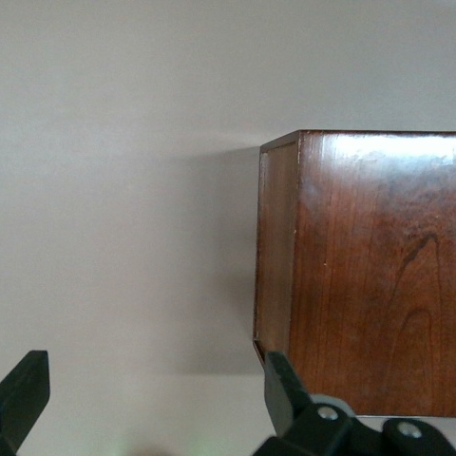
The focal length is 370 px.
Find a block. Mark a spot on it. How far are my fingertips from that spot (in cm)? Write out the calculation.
Where the fingertips would meet: at (156, 371), depth ≈ 16.4 cm
Block: at (368, 280), depth ≈ 42.3 cm
Ahead = object depth - fingertip depth = 42.3 - 16.4 = 25.9 cm
Right of the fingertips ≈ 22.8 cm
Down from the fingertips ≈ -0.6 cm
Distance = √(ahead² + right² + down²) = √(25.9² + 22.8² + (-0.6)²) = 34.5 cm
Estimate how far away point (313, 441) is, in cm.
9.3
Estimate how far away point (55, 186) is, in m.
0.626
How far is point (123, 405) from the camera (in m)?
0.681
